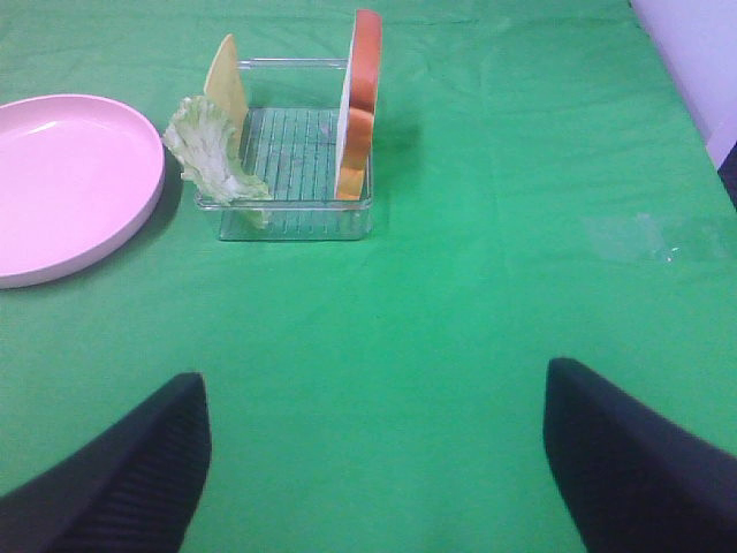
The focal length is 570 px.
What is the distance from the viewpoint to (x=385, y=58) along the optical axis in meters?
0.623

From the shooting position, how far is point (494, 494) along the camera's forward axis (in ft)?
1.110

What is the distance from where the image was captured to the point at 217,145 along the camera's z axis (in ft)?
1.472

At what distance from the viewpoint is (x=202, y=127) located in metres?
0.436

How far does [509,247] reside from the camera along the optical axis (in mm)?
458

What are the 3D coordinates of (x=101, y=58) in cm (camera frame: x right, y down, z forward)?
(-28.1, -20.8, 61.1)

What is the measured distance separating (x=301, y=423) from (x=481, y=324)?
0.474 ft

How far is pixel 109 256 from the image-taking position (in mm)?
443

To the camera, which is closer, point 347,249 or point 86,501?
point 86,501

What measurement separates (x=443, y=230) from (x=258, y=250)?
150 millimetres

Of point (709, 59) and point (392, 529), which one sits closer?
point (392, 529)

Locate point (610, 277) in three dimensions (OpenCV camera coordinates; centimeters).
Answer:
(18.5, 1.6, 44.1)

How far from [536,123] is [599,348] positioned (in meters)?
0.247

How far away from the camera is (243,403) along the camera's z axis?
0.370m

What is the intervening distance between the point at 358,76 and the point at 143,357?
241 millimetres

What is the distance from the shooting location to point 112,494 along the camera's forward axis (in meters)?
0.078

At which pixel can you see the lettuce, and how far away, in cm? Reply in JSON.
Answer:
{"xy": [213, 156], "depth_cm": 43.7}

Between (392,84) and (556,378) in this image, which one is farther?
(392,84)
